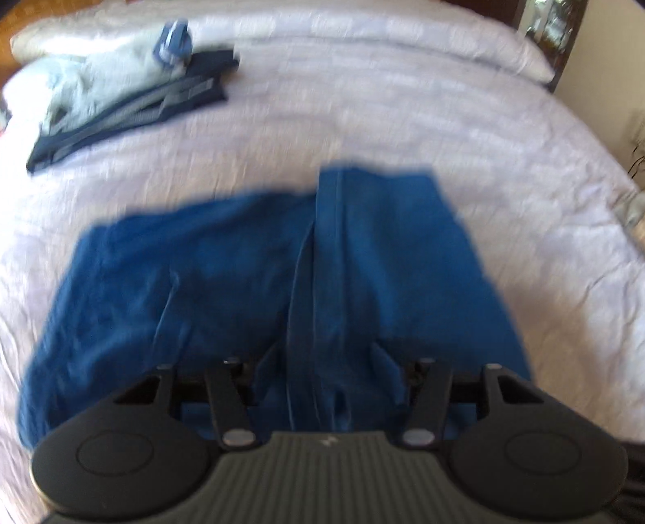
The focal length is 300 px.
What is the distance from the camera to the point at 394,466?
0.049 metres

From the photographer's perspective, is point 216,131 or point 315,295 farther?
point 216,131

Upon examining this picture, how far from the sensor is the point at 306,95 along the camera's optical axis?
387 millimetres

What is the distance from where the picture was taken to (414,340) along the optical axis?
153mm

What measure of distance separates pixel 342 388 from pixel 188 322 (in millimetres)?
82

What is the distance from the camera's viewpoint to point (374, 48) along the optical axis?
0.608 meters

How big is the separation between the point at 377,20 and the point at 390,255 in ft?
2.434

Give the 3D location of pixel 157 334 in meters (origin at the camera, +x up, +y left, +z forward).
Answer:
(-0.035, 0.081, 0.130)

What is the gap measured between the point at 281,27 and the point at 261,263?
28.02 inches

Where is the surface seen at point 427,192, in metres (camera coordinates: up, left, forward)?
(0.055, -0.081, 0.223)

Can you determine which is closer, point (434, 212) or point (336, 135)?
point (434, 212)

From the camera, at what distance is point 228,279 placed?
168 mm

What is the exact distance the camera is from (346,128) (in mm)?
335

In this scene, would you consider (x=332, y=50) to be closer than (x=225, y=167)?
No

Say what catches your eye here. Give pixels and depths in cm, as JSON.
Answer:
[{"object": "lilac bedspread", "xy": [403, 119], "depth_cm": 36.9}, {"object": "blue pants", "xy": [248, 265], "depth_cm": 17.4}]

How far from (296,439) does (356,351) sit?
0.091 meters

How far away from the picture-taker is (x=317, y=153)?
297mm

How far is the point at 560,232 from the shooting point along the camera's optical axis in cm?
26.8
